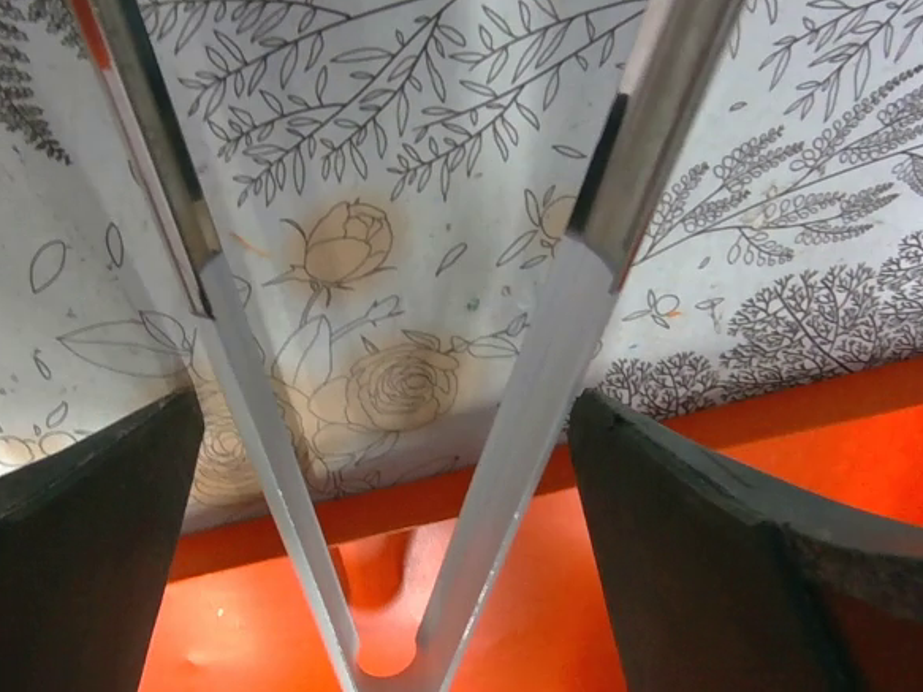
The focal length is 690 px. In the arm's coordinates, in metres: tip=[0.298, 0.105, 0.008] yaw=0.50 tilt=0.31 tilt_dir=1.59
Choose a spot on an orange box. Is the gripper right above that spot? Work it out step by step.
Orange box: pixel (907, 437)
Going straight down, the gripper lands at: (376, 382)
Offset right in the picture ≈ 0.154 m
Offset up in the picture ≈ -0.040 m
Picture right, in the arm's axes = (cos(yaw), sin(yaw)) = (cos(0.50), sin(0.50)) = (0.878, 0.479)
Picture up, in the arm's axes = (-sin(yaw), cos(yaw)) = (-0.479, 0.878)
Move = offset right × picture right + offset up × picture up = 0.154 × (0.878, 0.479) + (-0.040) × (-0.479, 0.878) = (0.154, 0.039) m
New position = tip + move = (0.298, 0.105) + (0.154, 0.039) = (0.452, 0.144) m
Distance to move = √(0.154² + 0.039²) = 0.159 m
Lined up (within 0.02 m)? 0.159 ≥ 0.02, so no
